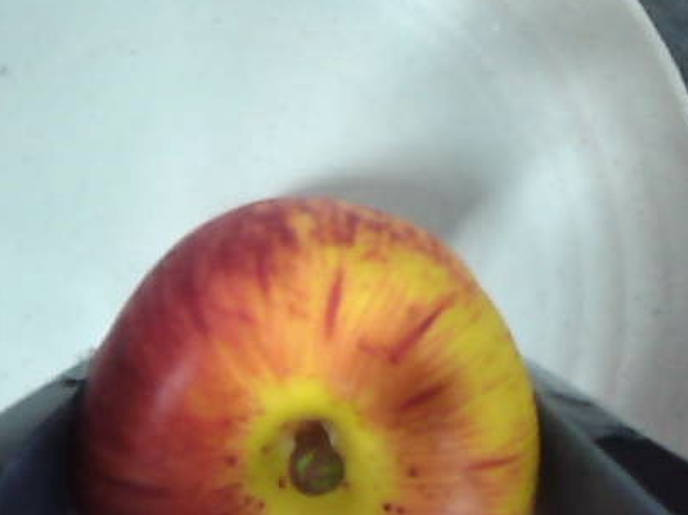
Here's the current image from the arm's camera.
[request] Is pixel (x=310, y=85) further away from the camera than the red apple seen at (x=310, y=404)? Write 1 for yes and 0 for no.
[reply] 1
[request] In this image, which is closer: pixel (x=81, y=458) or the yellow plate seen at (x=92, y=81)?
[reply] pixel (x=81, y=458)
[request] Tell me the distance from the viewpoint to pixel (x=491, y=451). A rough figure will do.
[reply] About 10 centimetres from the camera.
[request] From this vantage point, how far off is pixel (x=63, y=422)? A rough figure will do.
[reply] The depth is 11 centimetres.
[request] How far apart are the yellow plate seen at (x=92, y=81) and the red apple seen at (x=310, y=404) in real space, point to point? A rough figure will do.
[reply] Roughly 10 centimetres in a straight line.
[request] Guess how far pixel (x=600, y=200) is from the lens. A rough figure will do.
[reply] It's 17 centimetres away.
